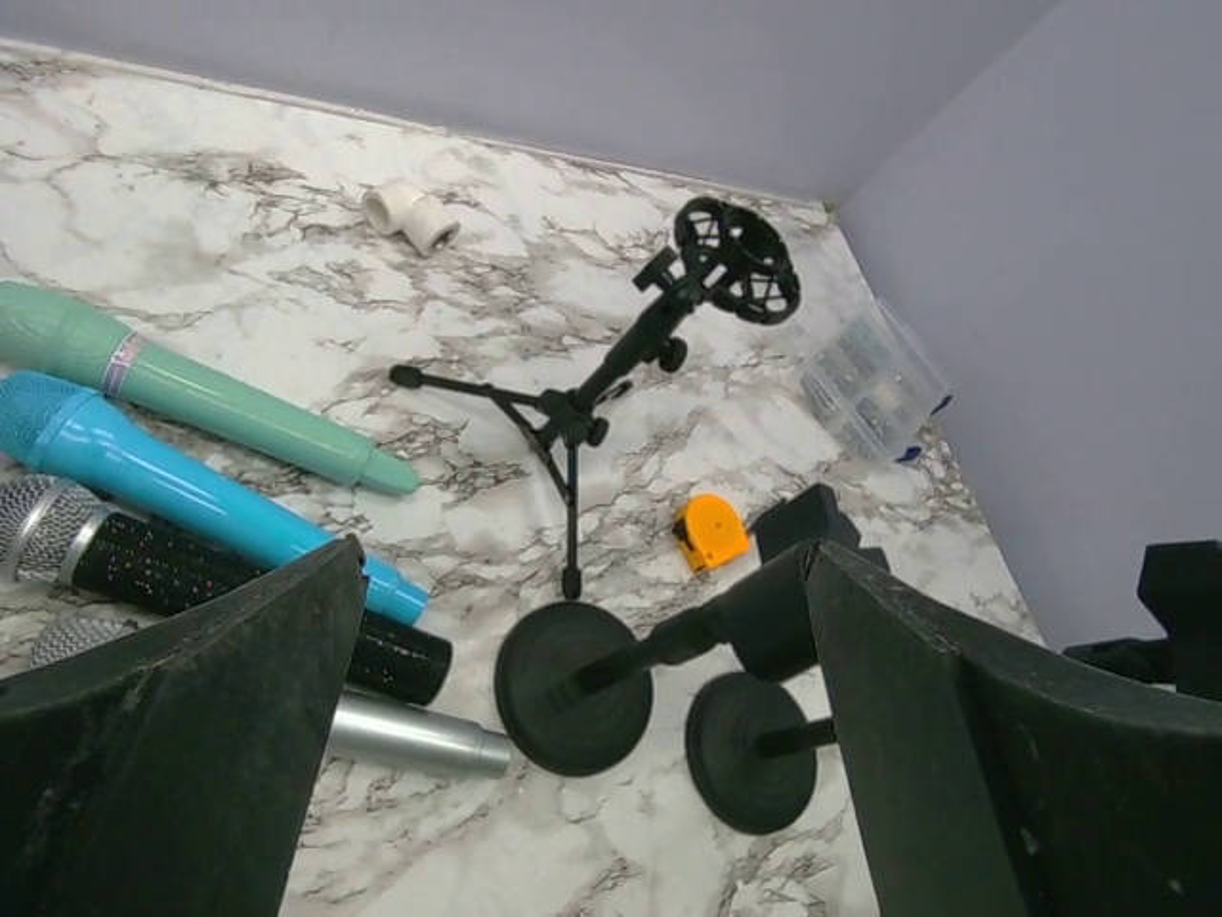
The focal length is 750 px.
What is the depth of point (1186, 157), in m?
0.697
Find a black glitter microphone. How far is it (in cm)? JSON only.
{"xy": [62, 535], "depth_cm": 33.5}
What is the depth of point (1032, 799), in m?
0.071
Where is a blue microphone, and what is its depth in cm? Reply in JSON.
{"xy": [62, 428], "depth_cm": 35.4}
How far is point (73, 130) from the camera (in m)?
0.474
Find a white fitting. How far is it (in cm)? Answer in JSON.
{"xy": [396, 209], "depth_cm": 54.6}
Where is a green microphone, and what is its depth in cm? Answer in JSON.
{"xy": [58, 335], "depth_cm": 37.6}
